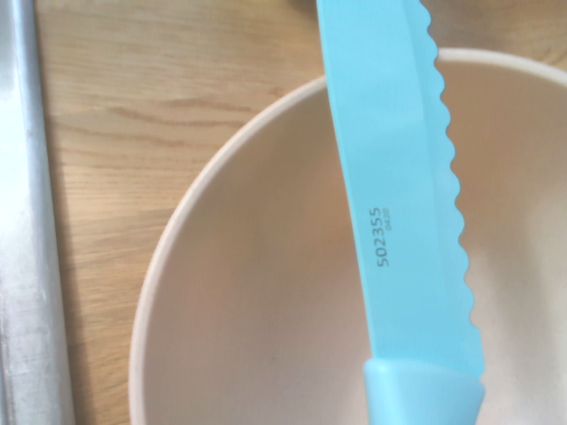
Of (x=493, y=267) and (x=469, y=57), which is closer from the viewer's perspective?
(x=469, y=57)

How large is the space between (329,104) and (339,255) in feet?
0.263

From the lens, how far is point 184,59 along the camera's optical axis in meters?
0.241

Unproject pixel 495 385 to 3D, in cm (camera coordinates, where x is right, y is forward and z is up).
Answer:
(9.0, 22.9, -7.3)

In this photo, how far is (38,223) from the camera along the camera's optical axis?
224mm

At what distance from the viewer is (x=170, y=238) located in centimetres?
14.8

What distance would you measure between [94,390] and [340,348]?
10.3 centimetres

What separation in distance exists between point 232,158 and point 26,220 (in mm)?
116

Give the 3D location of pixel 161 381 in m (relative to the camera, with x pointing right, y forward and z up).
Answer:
(-0.035, 0.156, -0.048)

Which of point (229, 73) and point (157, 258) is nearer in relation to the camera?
point (157, 258)

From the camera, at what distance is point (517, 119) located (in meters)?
0.183

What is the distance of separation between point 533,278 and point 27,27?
0.780 feet

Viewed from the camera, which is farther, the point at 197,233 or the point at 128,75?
the point at 128,75

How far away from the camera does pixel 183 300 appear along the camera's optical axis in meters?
0.164

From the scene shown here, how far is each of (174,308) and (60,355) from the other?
0.293 feet

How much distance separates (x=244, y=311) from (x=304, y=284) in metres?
0.032

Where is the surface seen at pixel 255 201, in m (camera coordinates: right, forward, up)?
(-0.009, 0.180, 0.004)

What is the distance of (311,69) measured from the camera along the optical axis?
244 mm

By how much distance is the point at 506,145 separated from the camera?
194 mm

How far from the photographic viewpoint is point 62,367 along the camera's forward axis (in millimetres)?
220

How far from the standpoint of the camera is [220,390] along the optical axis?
0.614ft
